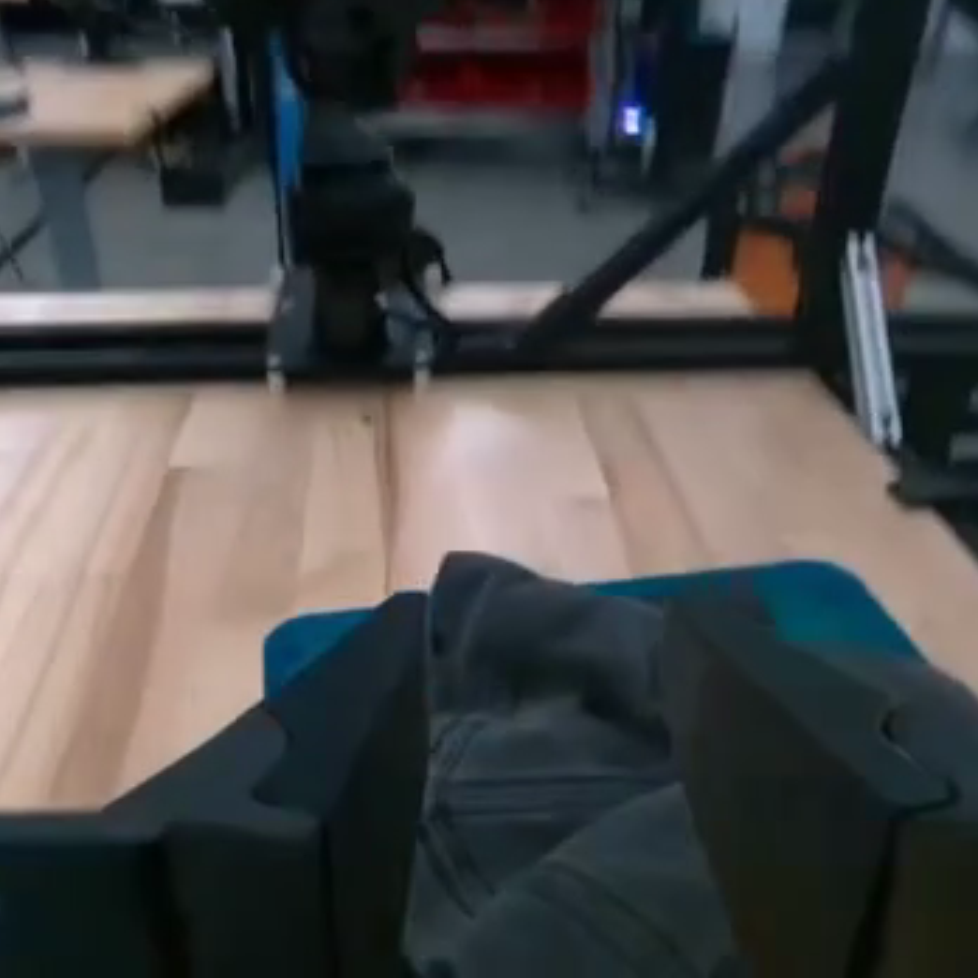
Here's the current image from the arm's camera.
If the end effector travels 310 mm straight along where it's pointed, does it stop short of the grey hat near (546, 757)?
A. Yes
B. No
B
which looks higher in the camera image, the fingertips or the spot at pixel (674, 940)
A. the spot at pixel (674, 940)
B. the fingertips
B
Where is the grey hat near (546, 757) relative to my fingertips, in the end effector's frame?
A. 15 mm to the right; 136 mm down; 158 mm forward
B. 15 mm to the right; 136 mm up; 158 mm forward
A
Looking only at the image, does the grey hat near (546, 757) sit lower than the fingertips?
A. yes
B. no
A
